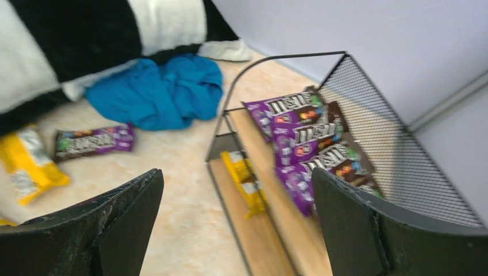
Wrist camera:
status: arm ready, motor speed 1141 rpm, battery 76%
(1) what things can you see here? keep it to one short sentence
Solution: there are purple and yellow packets, a mesh bin with a divider, a blue cloth, a black and white striped fabric item and two dark gripper fingers.
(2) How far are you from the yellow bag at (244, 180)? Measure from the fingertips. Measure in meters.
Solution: 0.284
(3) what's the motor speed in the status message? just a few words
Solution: 1141 rpm
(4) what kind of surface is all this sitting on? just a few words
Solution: a light wood-look surface
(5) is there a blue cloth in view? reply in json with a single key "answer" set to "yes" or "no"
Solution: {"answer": "yes"}
